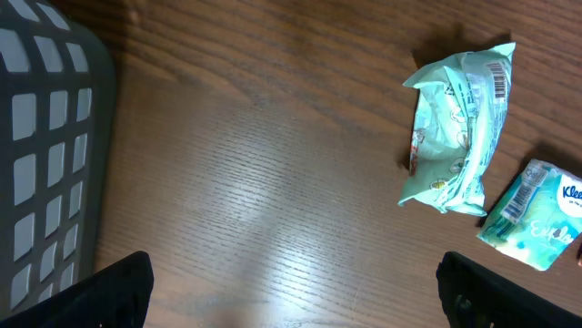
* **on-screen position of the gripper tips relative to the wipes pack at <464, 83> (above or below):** below
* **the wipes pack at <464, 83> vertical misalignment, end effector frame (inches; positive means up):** +1.5
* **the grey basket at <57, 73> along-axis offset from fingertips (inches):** 3.7
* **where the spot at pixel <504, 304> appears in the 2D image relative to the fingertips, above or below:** below
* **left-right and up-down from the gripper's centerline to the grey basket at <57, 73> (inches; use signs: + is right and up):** -5.0, +1.8
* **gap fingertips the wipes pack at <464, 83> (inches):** 6.4
